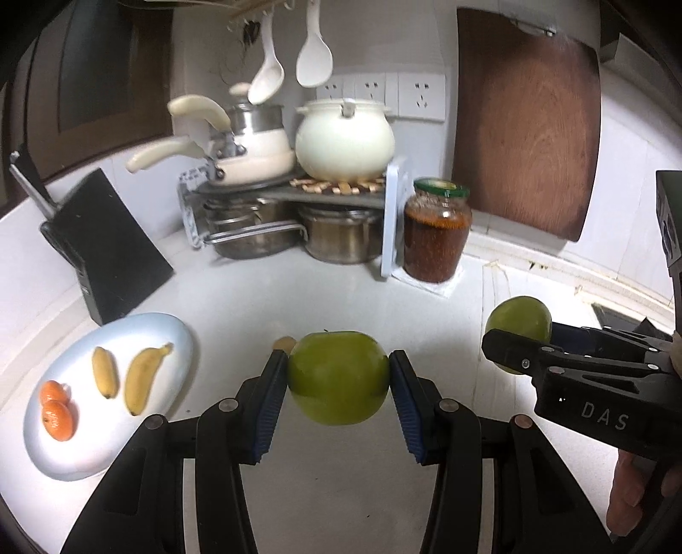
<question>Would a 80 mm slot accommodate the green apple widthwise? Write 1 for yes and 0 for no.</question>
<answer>1</answer>
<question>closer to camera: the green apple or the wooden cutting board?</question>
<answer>The green apple is closer.</answer>
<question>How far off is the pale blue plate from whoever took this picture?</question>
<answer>275 mm.</answer>
